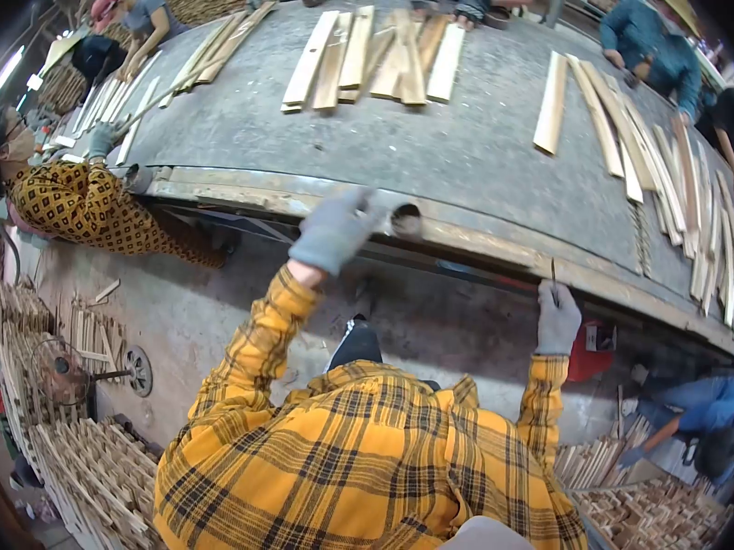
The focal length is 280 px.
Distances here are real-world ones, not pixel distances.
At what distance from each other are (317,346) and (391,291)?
457 mm

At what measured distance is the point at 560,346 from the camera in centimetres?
33.2

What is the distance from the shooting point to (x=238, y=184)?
1.880 ft

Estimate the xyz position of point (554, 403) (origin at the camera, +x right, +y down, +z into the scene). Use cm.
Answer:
(28.4, 19.0, 32.4)

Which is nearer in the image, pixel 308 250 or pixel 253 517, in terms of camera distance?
pixel 253 517

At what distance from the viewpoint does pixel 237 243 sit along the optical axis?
143.2 cm

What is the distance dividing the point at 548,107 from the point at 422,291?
0.988 meters

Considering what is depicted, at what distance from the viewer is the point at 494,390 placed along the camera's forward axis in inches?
44.69

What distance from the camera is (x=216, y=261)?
1316mm

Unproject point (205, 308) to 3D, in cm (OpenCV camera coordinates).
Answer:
(-95.0, 18.6, 146.0)

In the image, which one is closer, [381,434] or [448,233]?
[381,434]

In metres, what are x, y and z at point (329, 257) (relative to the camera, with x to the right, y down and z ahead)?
(-0.040, -0.019, 0.300)

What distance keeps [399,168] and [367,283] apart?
2.868 ft

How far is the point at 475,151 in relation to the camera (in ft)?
1.710

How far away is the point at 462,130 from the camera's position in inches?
21.02

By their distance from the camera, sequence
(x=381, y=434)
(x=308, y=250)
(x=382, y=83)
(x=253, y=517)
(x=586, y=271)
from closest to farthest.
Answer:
1. (x=253, y=517)
2. (x=381, y=434)
3. (x=308, y=250)
4. (x=586, y=271)
5. (x=382, y=83)

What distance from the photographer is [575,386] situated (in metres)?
1.068

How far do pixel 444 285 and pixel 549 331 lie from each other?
3.160 ft

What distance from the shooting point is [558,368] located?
1.079 feet

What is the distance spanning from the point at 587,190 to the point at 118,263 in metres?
2.744

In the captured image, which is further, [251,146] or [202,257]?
[202,257]

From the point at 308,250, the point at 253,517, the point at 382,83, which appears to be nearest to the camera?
the point at 253,517

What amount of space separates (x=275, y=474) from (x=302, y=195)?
50.6 cm
